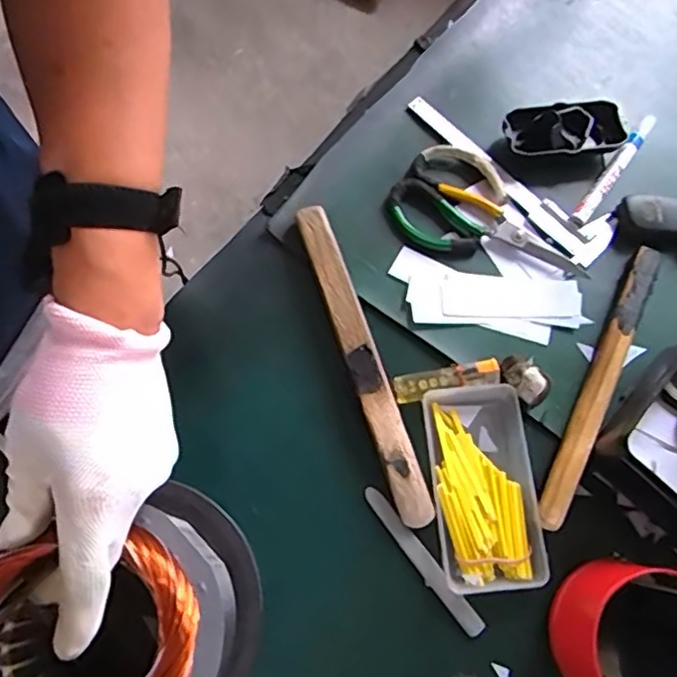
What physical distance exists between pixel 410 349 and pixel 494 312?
8.2 cm

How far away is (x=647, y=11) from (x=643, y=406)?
461 mm

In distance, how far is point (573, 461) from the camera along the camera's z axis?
1.642 feet

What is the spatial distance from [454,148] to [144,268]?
37.2cm

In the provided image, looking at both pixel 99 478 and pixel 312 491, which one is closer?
pixel 99 478

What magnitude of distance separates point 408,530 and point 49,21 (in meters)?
0.406

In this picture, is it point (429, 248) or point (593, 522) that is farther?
point (429, 248)

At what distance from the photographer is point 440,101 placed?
614mm

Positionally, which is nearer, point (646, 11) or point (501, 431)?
point (501, 431)

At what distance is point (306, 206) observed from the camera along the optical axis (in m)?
0.558

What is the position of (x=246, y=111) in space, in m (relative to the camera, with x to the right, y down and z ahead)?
(-0.208, -0.514, 1.417)

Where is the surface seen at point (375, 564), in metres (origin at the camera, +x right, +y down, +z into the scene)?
(0.029, 0.176, 0.489)

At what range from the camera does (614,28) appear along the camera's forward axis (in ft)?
2.196

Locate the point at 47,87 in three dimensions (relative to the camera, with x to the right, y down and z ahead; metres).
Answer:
(-0.145, -0.125, 0.313)

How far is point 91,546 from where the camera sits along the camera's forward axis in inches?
11.92

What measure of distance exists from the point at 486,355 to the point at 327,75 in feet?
3.869

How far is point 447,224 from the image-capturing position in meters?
0.578

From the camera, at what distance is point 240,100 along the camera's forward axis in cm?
141.5

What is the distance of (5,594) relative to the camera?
0.345 metres

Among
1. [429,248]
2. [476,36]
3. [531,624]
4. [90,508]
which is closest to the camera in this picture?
[90,508]

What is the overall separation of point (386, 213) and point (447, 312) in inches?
4.34

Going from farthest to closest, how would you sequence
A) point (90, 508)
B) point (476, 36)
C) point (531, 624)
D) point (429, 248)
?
point (476, 36) > point (429, 248) > point (531, 624) > point (90, 508)

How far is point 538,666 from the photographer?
0.467 m
